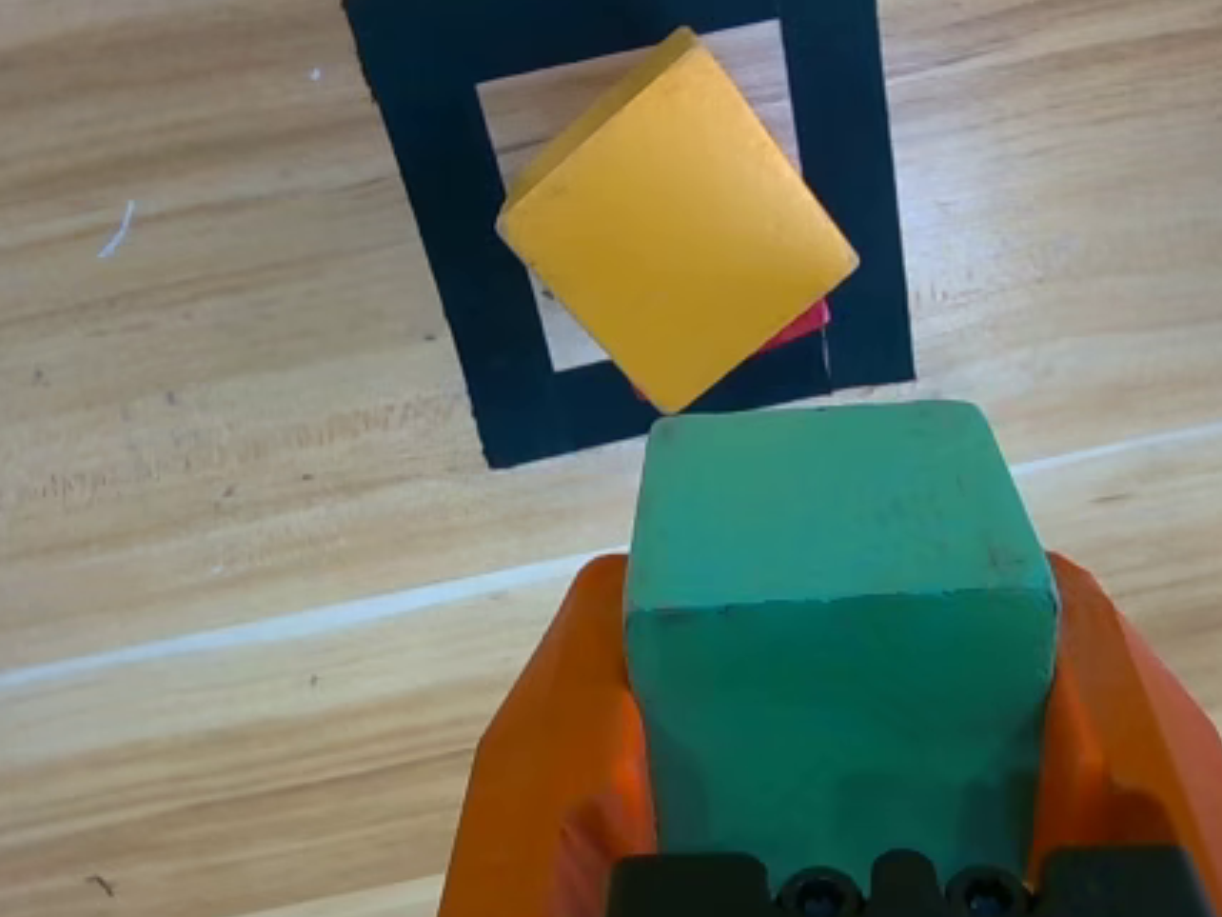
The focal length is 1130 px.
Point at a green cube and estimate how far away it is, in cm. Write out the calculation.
Pixel: (832, 621)
Edges: (629, 652), (1060, 636)
Size in pixels = sqrt((1060 - 629)^2 + (652 - 636)^2) = 431 px
Actual size: about 4.3 cm
Distance from the camera = focal length * actual size / size in pixels = 1130 * 4.3 / 431 = 11.3 cm
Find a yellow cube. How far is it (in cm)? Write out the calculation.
Pixel: (678, 221)
Edges: (575, 317), (780, 153)
Size in pixels = sqrt((780 - 575)^2 + (317 - 153)^2) = 263 px
Actual size: about 3.8 cm
Distance from the camera = focal length * actual size / size in pixels = 1130 * 3.8 / 263 = 16.3 cm
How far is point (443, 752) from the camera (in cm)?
29.9
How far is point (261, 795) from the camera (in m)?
0.30
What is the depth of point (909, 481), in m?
0.13
